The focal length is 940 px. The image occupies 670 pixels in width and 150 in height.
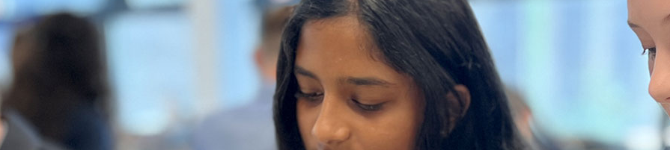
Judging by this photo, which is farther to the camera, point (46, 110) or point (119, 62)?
point (119, 62)

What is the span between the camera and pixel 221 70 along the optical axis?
514cm

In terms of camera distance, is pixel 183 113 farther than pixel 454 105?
Yes

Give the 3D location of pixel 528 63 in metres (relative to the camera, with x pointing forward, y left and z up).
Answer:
(4.42, -0.93, 0.05)

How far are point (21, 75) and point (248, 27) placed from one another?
6.46ft

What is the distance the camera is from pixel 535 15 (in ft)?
14.2

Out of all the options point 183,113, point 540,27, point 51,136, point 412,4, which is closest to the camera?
point 412,4

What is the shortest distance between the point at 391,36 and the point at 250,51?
4.16 meters

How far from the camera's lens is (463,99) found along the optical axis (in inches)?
45.8

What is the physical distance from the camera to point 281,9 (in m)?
2.81

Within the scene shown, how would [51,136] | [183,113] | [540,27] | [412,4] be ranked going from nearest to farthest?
[412,4] < [51,136] < [540,27] < [183,113]

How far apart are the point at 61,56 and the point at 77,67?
64 mm

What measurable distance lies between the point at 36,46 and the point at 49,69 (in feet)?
0.30

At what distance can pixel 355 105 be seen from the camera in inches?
44.4

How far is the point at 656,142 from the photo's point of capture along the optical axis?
4.14 metres

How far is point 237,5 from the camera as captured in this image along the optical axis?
17.0ft

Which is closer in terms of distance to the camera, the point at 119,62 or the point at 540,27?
the point at 540,27

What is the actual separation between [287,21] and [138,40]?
4.52 meters

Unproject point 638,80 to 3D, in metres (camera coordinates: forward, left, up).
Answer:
(4.19, -1.39, -0.02)

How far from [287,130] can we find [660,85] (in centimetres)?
57

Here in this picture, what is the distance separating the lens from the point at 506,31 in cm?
441

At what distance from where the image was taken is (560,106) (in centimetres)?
436

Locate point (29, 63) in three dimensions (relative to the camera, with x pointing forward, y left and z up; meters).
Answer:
(3.36, 1.02, 0.04)
